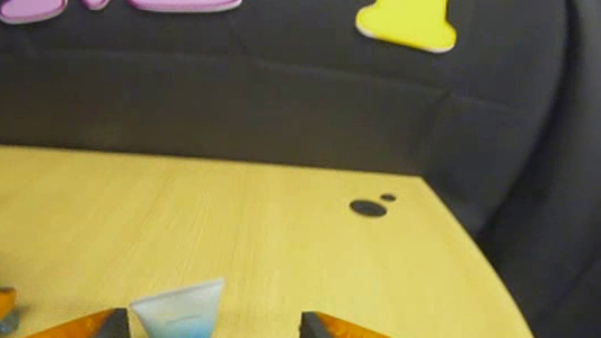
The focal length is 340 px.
the spot at pixel (181, 252) depth	31.7 cm.
front-most of the spot at pixel (91, 261), the spot at pixel (333, 212)	The spot at pixel (91, 261).
sensor-to-spot at pixel (10, 285) distance	20.9 cm.
camera range to the spot at pixel (206, 102)	50.3 cm.
farther from viewpoint the spot at pixel (56, 202) vs the spot at pixel (434, 34)	The spot at pixel (434, 34).
the spot at pixel (181, 252) → the spot at pixel (56, 202) length	20.1 cm.
